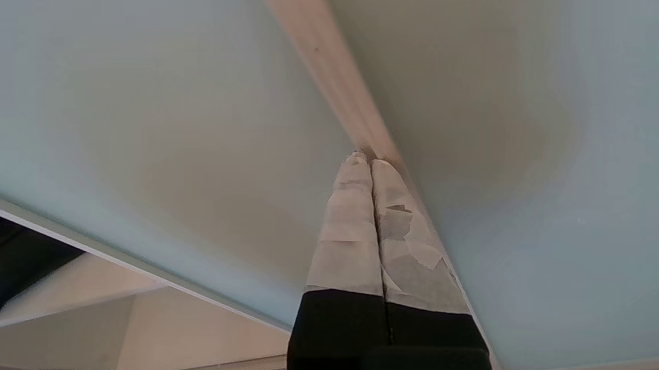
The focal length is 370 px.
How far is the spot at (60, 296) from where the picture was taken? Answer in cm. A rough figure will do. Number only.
50
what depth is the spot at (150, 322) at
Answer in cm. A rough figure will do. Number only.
101
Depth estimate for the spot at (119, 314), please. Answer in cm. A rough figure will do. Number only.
106
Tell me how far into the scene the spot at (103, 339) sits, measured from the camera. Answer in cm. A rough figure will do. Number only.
98
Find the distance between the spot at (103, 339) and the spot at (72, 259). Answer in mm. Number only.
589
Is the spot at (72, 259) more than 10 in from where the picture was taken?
yes
